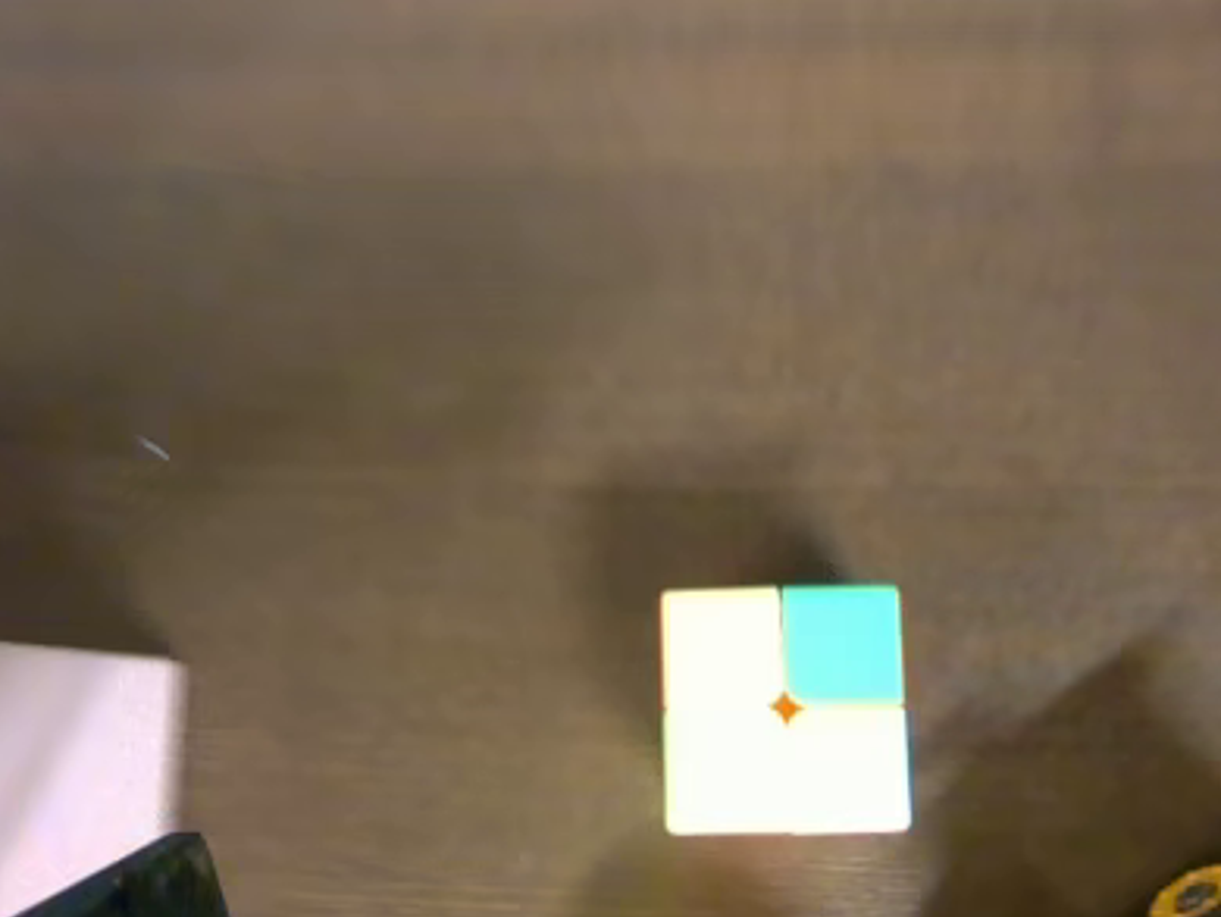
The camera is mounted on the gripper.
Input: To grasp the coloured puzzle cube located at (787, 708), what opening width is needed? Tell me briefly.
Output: Roughly 4.9 centimetres.
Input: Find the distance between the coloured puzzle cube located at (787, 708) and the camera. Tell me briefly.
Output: 20.9 centimetres or so.
